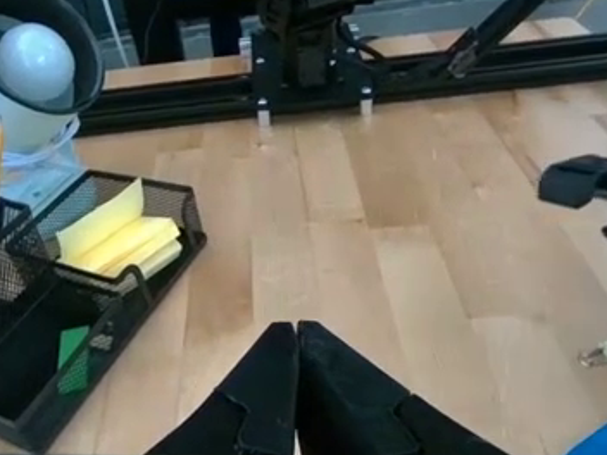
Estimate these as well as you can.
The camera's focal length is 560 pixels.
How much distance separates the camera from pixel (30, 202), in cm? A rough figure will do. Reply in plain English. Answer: From the viewpoint of this photo, pixel (30, 202) is 44cm away.
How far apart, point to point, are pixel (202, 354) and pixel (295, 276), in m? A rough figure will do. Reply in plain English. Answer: The 3D distance between pixel (202, 354) and pixel (295, 276) comes to 0.09m.
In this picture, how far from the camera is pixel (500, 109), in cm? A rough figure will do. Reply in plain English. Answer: Pixel (500, 109) appears at a camera distance of 59cm.
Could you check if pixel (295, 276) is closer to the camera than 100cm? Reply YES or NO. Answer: YES
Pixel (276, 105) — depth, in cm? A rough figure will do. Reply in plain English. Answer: Along the camera's viewing axis, pixel (276, 105) is 58cm out.
